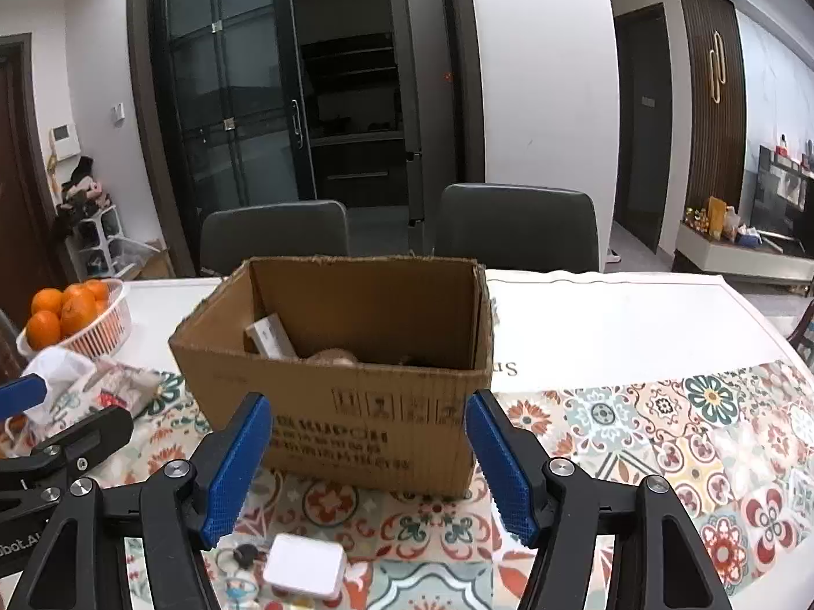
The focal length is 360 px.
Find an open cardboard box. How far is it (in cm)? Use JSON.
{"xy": [362, 427], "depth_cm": 22.6}
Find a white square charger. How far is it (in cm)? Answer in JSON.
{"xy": [307, 566], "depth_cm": 20.1}
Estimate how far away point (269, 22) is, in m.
1.127
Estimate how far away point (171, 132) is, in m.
1.422
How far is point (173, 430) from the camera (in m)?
0.350
